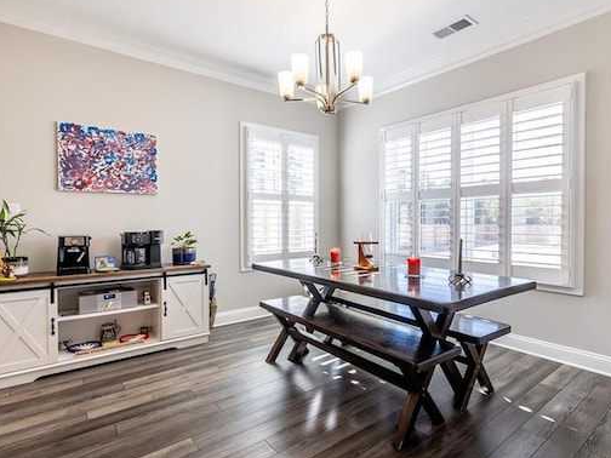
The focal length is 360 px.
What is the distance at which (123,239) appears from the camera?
3.41 metres

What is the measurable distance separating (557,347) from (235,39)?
4057 millimetres

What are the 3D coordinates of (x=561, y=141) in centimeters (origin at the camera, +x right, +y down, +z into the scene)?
(215, -74, 290)

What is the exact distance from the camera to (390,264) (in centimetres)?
318

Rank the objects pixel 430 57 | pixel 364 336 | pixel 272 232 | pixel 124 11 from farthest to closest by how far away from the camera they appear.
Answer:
pixel 272 232, pixel 430 57, pixel 124 11, pixel 364 336

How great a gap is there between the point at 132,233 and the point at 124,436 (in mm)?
1776

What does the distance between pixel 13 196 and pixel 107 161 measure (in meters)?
0.76

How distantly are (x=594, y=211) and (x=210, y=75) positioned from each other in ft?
13.0

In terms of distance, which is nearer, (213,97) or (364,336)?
(364,336)

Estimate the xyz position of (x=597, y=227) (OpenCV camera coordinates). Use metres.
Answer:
(2.33, -0.01, 2.74)

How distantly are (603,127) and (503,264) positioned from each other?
136 centimetres

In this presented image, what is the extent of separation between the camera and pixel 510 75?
3.25 m

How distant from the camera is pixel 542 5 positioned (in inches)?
110

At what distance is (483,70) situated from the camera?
3461 mm

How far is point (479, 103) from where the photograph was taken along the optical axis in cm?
346

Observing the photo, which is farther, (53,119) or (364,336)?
(53,119)

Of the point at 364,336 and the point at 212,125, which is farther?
the point at 212,125

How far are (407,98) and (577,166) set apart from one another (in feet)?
6.61

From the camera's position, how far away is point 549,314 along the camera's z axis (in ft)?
10.0

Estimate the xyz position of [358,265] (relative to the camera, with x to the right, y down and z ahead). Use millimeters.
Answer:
(422, 291, 2823)

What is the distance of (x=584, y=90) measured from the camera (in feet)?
9.06

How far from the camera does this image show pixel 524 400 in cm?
239

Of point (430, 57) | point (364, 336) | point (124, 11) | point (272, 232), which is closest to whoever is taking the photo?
point (364, 336)
